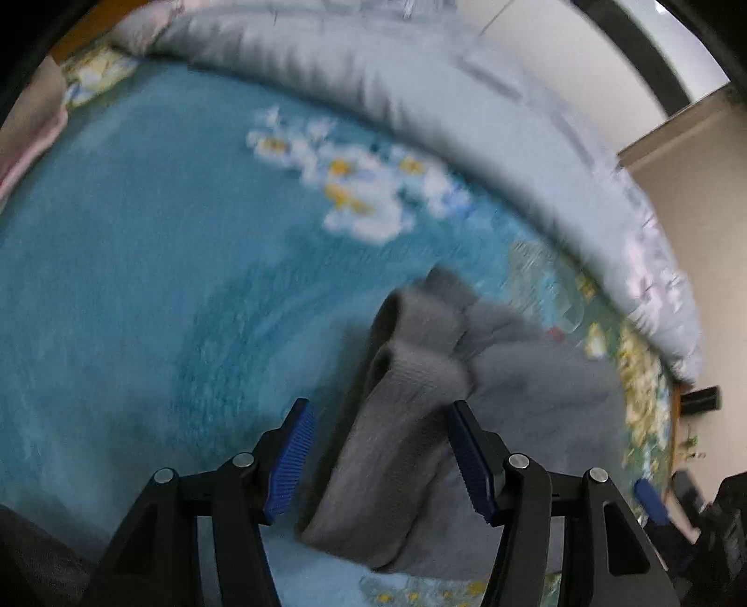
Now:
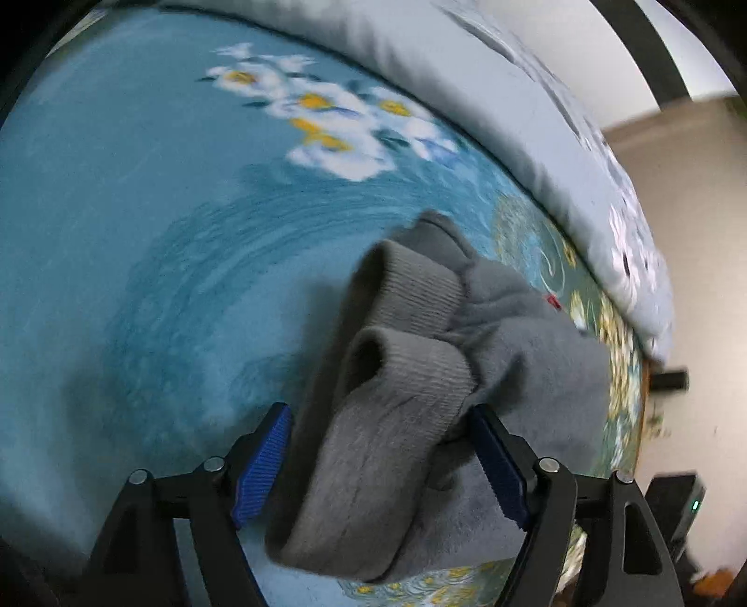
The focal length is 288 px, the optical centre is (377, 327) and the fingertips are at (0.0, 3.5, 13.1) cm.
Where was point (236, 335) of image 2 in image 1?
[285, 371]
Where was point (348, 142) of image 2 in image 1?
[373, 204]
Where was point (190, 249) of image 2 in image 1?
[245, 301]
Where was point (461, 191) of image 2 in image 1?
[475, 240]
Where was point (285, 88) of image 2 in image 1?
[315, 154]
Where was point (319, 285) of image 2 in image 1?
[351, 330]
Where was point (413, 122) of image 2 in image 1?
[429, 177]
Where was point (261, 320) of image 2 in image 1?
[306, 359]
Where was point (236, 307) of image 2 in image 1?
[284, 348]
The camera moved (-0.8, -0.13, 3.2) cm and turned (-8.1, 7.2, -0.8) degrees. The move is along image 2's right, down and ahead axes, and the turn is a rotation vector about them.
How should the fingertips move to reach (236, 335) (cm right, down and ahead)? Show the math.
Match in image 1: (285, 371)
Lens distortion: small
With the camera's turn undone = (285, 371) rotated by (8.1, -7.2, 0.8) degrees = (244, 329)
Shift in x = 244 − 236 = 8 px, too small to triangulate
Estimated depth ≈ 12.5 cm
Right of the camera ≈ -6.7 cm
Down from the camera ≈ 0.4 cm
From the fingertips = (right, down, depth) − fingertips = (-6.7, 0.4, 12.5) − (0.0, 3.5, 13.1) = (-6.7, -3.1, -0.6) cm
Is that point where the fingertips would close? no
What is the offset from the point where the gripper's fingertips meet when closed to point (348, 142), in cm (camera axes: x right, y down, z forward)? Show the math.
Match in image 1: (373, 204)
Lens distortion: too large to triangulate
Estimated depth ≈ 17.2 cm
Right of the camera ≈ -2.1 cm
Down from the camera ≈ -13.1 cm
From the fingertips = (right, down, depth) − fingertips = (-2.1, -13.1, 17.2) − (0.0, 3.5, 13.1) = (-2.1, -16.6, 4.1) cm
Is that point where the fingertips would close? no
